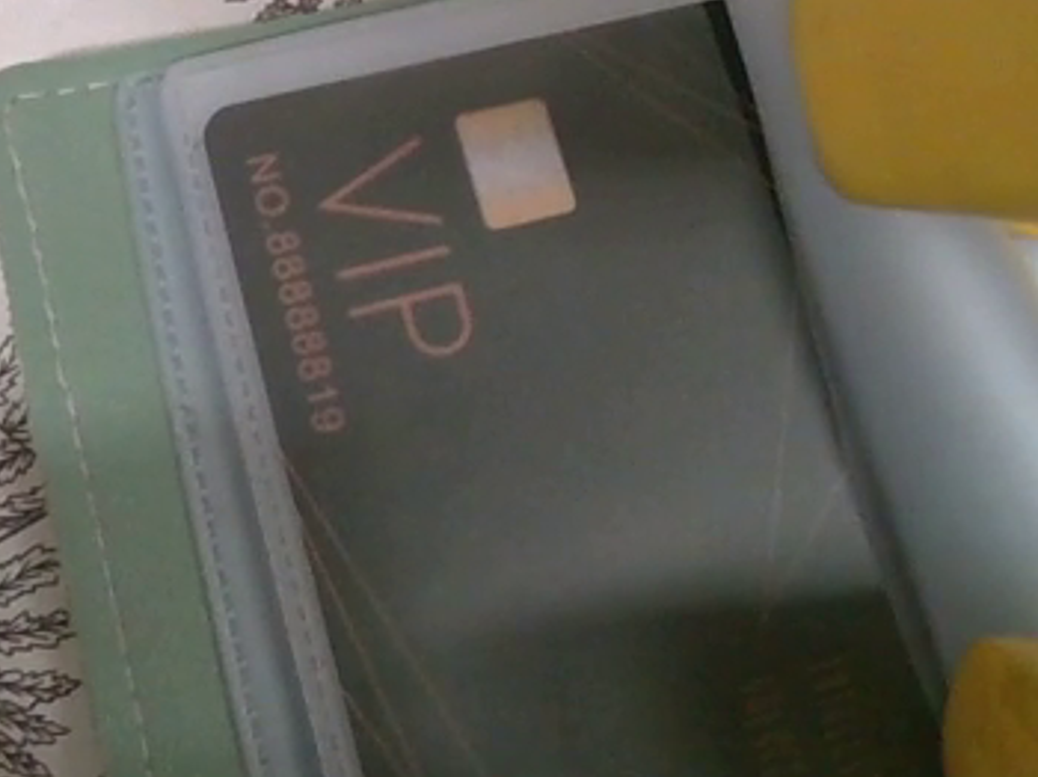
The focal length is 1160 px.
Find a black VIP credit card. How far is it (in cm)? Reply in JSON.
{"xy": [642, 722], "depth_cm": 9.3}
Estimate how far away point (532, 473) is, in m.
0.097
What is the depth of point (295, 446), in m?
0.097
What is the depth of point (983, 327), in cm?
9.5
